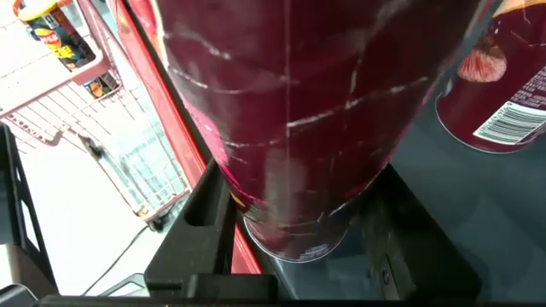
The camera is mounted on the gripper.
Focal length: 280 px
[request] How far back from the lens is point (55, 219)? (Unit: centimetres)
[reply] Looks like 118.4 centimetres.
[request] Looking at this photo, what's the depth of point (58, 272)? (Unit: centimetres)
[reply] Roughly 108.0 centimetres.
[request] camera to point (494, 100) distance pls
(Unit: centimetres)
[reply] Roughly 15.6 centimetres from the viewpoint.
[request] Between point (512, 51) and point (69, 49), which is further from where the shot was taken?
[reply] Point (69, 49) is farther.
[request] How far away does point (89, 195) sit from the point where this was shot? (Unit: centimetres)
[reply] That's 120.8 centimetres.
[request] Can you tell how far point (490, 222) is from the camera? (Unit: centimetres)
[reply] Estimated at 16.0 centimetres.
